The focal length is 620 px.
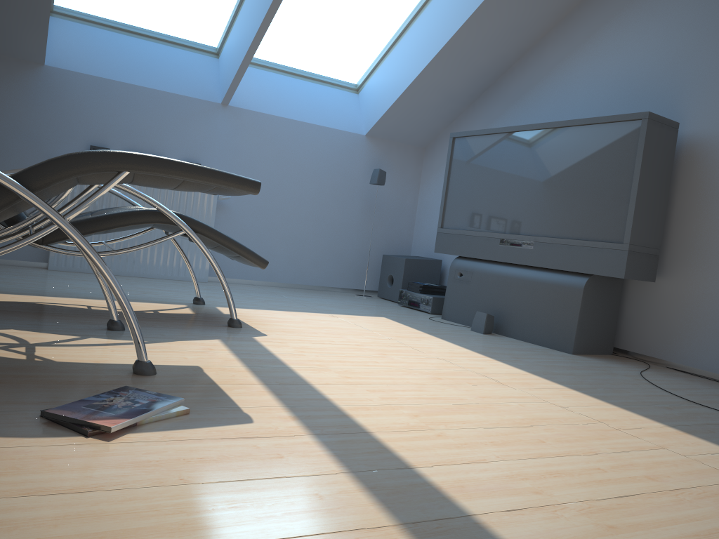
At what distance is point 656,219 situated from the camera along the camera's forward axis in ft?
12.0

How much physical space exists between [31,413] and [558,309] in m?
3.10

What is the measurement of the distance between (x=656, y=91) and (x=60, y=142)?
4.20m

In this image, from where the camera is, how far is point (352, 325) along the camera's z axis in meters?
3.76

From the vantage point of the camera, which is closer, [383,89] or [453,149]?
[453,149]

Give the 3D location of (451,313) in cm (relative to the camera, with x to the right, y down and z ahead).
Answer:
(69, 33, 466)

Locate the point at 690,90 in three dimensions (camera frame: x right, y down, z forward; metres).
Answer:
(1.98, -1.08, 3.73)

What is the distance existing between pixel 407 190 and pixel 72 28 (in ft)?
10.5

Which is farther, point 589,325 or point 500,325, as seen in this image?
point 500,325

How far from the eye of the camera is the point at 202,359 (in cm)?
235

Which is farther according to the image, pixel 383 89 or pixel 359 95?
pixel 359 95

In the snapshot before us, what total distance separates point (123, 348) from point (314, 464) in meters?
1.24

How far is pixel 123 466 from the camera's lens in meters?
1.29

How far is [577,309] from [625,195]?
0.72 metres

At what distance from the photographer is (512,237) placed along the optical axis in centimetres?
427

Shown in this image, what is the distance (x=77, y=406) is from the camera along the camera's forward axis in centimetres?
154

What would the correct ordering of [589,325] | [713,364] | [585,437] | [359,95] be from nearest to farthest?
[585,437], [713,364], [589,325], [359,95]

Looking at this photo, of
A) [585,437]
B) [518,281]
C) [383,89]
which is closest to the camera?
[585,437]

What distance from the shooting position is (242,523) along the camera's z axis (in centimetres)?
111

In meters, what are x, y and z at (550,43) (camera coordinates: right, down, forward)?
(1.47, -1.74, 4.80)

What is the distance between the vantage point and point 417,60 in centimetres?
518

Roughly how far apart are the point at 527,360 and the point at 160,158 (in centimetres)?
218

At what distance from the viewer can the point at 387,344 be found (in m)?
3.23
